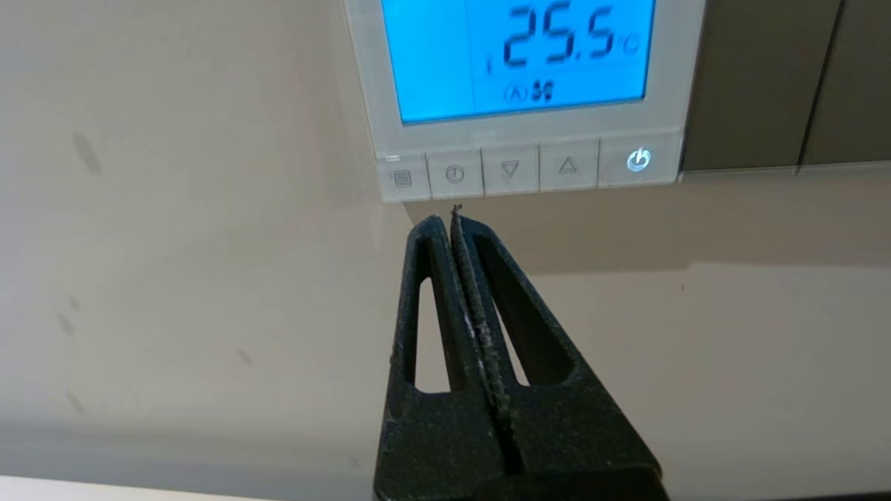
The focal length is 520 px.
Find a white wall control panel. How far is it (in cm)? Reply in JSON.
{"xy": [532, 131], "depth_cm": 13.4}
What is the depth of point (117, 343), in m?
0.246
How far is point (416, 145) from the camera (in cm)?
14.2
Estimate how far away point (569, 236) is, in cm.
16.6
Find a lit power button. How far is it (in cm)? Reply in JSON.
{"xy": [637, 161], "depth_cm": 13.2}
